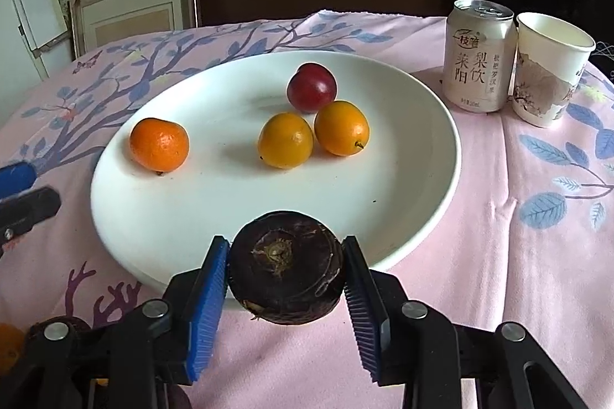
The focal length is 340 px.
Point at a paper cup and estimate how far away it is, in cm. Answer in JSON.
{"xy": [552, 48], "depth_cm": 18.4}
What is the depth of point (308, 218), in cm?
11.8
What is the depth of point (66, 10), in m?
1.172
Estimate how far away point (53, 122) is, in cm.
37.6
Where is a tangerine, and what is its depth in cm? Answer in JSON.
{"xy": [159, 143], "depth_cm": 22.7}
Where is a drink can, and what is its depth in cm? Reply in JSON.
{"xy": [482, 33], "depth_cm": 21.9}
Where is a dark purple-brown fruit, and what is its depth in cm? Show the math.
Pixel: (285, 260)
Edge pixels: (228, 267), (344, 267)
Apparent span = 344 - 228 = 116 px
Physical span ≈ 3.8 cm
Distance from the camera = focal length * physical span / apparent span = 340 * 3.8 / 116 = 11.1 cm
